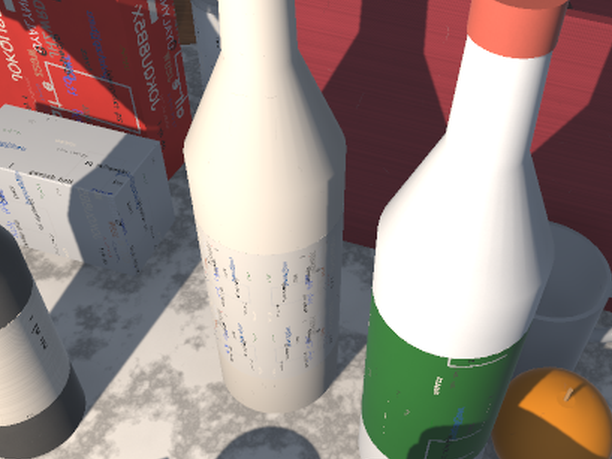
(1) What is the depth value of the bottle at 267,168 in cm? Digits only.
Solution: 30.6
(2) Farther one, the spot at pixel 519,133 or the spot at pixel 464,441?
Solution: spot at pixel 464,441
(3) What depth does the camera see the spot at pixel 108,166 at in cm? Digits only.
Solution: 48.7
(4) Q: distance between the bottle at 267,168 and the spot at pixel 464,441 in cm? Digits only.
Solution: 17.3
